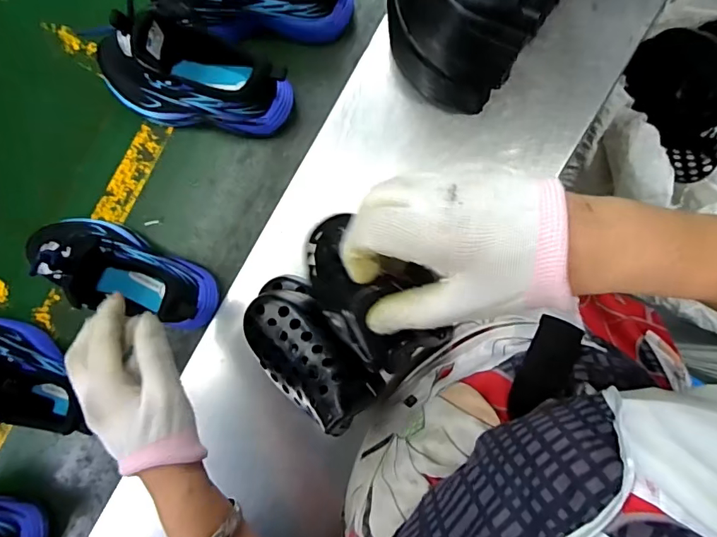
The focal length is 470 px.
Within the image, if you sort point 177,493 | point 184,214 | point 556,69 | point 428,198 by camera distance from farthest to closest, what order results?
1. point 184,214
2. point 556,69
3. point 177,493
4. point 428,198

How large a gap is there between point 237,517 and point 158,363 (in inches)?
5.40

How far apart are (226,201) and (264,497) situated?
0.33 m

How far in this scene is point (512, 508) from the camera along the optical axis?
21.9 cm

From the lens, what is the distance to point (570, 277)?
22.3 cm

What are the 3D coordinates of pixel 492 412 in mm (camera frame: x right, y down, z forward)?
(97, 105, 338)

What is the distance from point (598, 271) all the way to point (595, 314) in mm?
259

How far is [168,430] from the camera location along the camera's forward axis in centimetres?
31.4

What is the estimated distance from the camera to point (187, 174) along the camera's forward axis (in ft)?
1.80

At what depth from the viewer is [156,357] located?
0.32 metres

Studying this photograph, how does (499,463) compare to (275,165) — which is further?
(275,165)

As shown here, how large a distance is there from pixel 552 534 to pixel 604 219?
5.70 inches

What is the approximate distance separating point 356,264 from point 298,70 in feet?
1.18

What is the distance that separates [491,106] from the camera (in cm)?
49.6

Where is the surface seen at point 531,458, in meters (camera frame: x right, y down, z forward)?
(0.084, 0.093, 0.227)

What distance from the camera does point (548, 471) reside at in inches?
8.57

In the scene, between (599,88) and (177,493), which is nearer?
(177,493)

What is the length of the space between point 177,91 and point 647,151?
0.57m

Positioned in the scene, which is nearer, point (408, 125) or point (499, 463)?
point (499, 463)

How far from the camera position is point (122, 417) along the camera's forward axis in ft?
1.02

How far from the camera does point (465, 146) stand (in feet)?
1.64

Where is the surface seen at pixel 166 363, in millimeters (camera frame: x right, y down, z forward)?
(-138, 69, 326)

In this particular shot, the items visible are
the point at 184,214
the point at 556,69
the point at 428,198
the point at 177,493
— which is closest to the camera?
the point at 428,198
